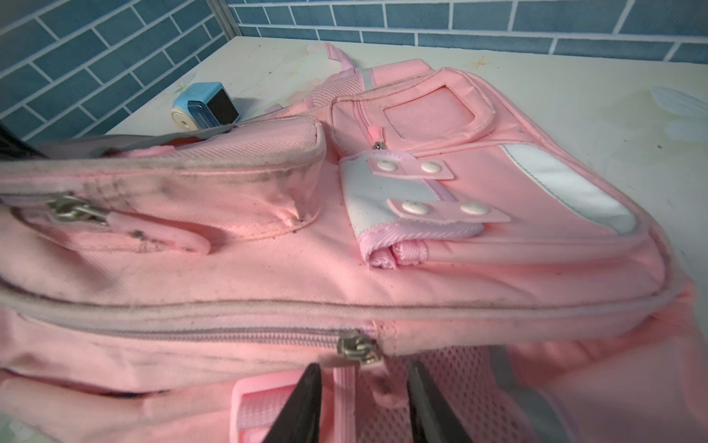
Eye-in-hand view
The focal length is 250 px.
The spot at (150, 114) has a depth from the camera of 540 mm.
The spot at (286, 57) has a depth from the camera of 548 mm.
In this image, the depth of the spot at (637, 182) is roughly 224 mm.
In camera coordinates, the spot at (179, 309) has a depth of 103 mm.
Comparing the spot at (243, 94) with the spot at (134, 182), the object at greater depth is the spot at (243, 94).
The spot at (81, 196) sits 93 mm from the camera.
